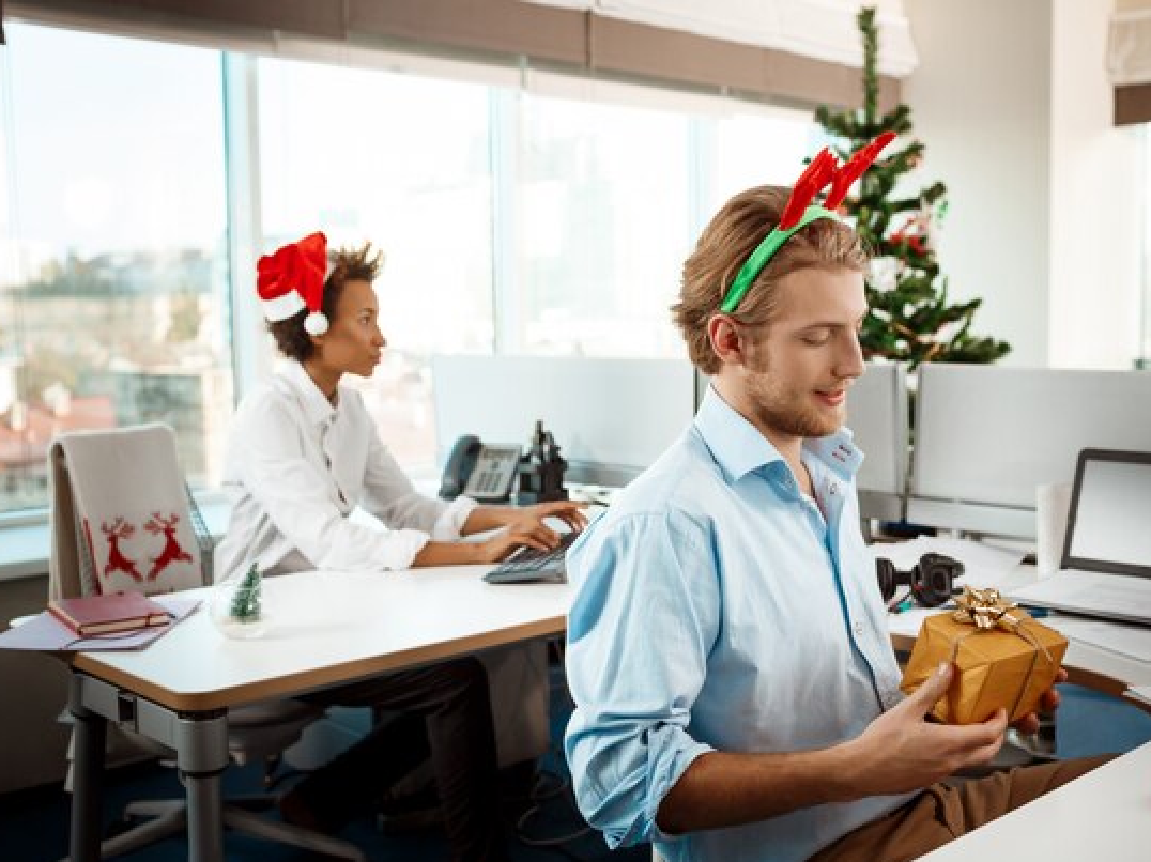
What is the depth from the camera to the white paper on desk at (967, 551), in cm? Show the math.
Opposite edges: (868, 547), (1020, 569)
Actual size across the view ~ 32.0 cm
Apparent size = sqrt((1020 - 868)**2 + (569 - 547)**2) = 154 px
Focal length ~ 1350 px
Depth = focal length * actual size / apparent size = 1350 * 32.0 / 154 = 280.5 cm
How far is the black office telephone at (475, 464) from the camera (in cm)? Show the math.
Opposite edges: (444, 465), (515, 480)
Actual size across the view ~ 19.1 cm
Apparent size = sqrt((515 - 444)**2 + (480 - 465)**2) = 73 px
Depth = focal length * actual size / apparent size = 1350 * 19.1 / 73 = 353.2 cm
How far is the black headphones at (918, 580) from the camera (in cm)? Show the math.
Opposite edges: (876, 571), (964, 571)
Actual size across the view ~ 15.4 cm
Apparent size = 964 - 876 = 88 px
Depth = focal length * actual size / apparent size = 1350 * 15.4 / 88 = 236.2 cm
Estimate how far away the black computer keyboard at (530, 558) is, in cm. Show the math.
Opposite edges: (484, 576), (569, 547)
Actual size across the view ~ 18.0 cm
Apparent size = sqrt((569 - 484)**2 + (576 - 547)**2) = 90 px
Depth = focal length * actual size / apparent size = 1350 * 18.0 / 90 = 270.0 cm
